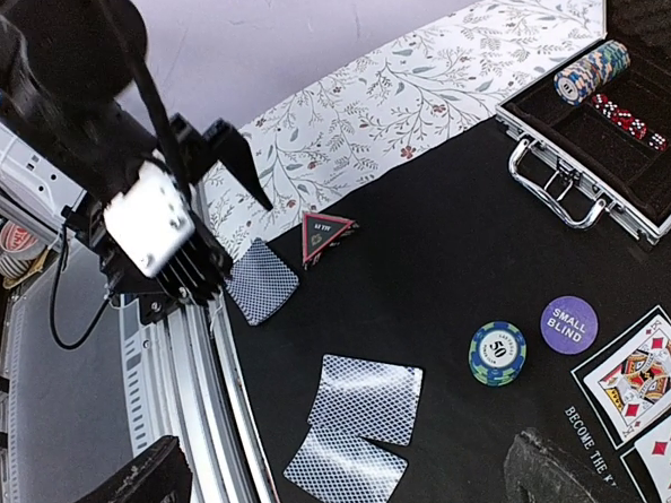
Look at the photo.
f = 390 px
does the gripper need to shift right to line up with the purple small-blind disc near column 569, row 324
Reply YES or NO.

YES

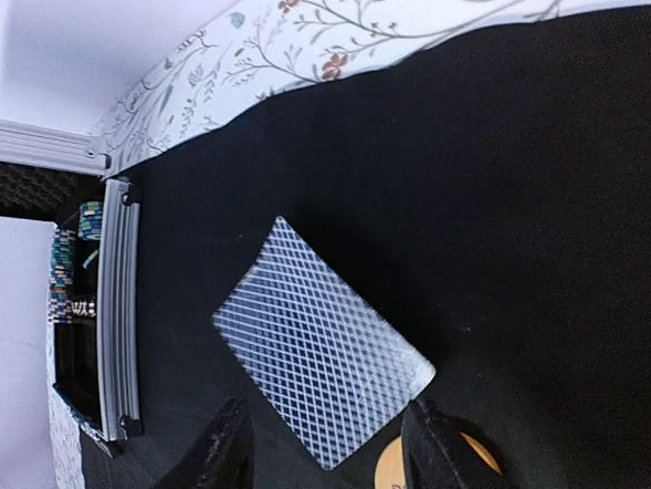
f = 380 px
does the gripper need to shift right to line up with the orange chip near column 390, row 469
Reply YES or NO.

YES

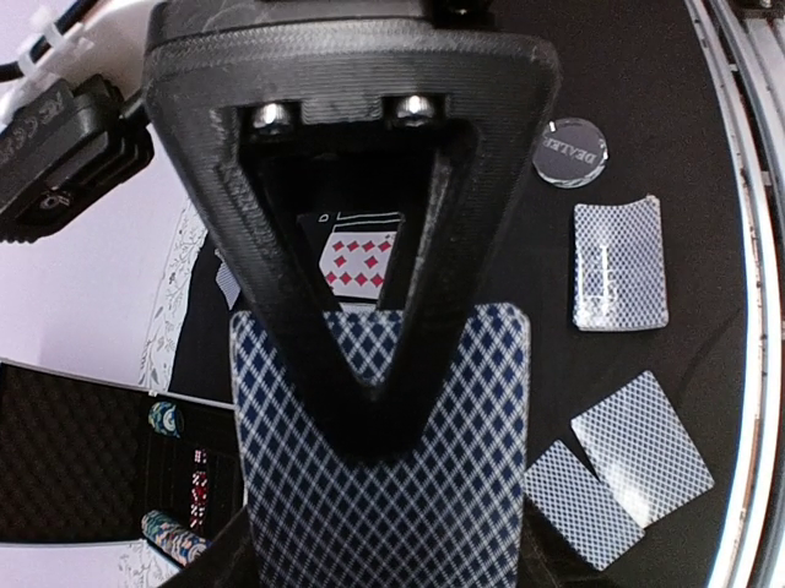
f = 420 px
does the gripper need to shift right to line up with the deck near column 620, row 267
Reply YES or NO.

YES

